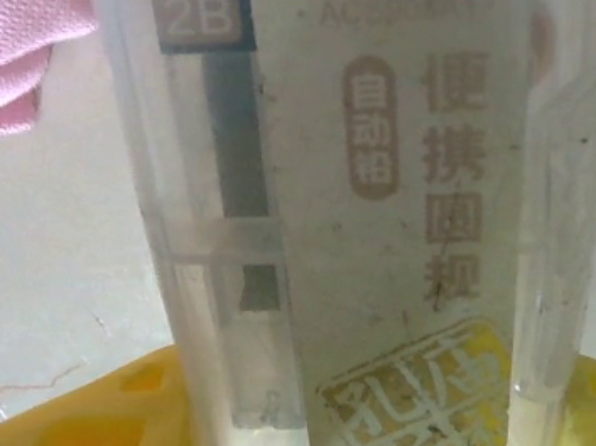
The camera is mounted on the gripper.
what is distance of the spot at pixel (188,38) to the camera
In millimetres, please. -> Close to 67 millimetres.
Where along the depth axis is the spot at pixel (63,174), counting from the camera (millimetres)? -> It's 155 millimetres away.
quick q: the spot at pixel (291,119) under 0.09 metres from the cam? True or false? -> True.
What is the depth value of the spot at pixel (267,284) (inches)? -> Roughly 3.0 inches from the viewpoint.
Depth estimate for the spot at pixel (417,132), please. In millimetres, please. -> 66 millimetres.
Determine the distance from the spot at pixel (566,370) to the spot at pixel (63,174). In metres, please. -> It comes to 0.116 metres.
